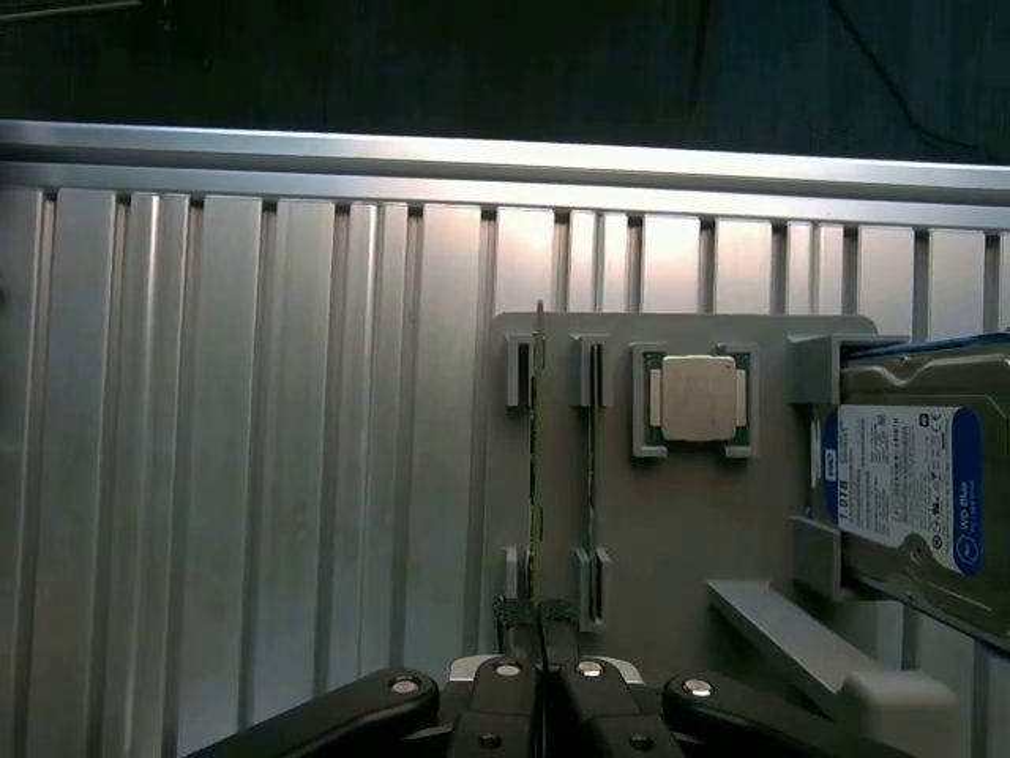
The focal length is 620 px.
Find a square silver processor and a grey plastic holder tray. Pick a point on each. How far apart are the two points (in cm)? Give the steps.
Square silver processor: at (699, 382), depth ≈ 31.6 cm
Grey plastic holder tray: at (699, 514), depth ≈ 32.8 cm
Offset across the image ≈ 6.9 cm
Depth offset = 32.8 − 31.6 = 1.2 cm
Total distance = √(offset across the image² + depth offset²) = √(6.9² + 1.2²) = 7.0 cm
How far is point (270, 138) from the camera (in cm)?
33.6
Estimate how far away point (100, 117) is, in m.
1.180
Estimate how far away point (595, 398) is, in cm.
30.3
